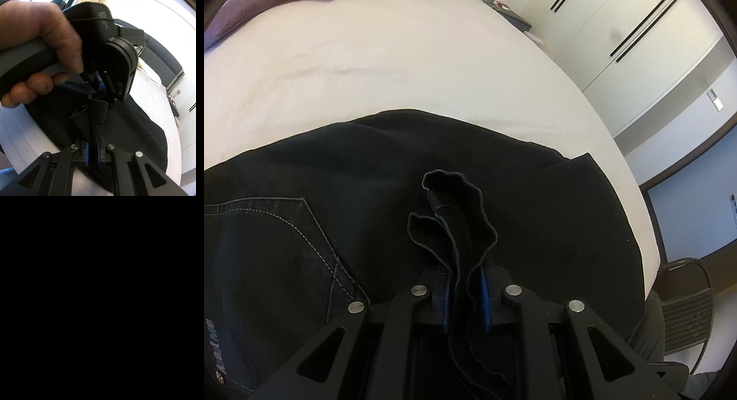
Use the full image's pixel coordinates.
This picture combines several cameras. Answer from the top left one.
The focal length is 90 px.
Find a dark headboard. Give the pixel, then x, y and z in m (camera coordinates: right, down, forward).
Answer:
(164, 63), at (1.242, -0.669, 1.336)

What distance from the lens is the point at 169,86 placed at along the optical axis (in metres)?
1.38

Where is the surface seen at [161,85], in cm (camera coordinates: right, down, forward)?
(104.6, -22.1, 126.2)

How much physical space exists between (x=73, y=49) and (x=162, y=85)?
168.3cm

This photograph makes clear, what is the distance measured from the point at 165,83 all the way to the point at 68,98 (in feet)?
6.08

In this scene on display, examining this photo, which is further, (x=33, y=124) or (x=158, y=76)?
(x=158, y=76)

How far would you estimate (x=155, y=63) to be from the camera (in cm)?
141.3

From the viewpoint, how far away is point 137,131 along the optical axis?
16.4cm

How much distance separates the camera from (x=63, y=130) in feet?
0.39

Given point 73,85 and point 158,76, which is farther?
point 158,76

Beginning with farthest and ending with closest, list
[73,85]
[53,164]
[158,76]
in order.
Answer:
[158,76], [73,85], [53,164]

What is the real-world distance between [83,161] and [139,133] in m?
0.14

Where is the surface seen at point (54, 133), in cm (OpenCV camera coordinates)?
(-6.2, 5.0, 11.6)

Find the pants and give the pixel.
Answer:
(129, 128)

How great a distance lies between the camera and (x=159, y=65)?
138.1cm

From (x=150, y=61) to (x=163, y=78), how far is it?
394mm

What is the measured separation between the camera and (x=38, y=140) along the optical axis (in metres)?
0.10

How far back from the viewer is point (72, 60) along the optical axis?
0.06m

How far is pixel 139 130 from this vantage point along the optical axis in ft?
0.55
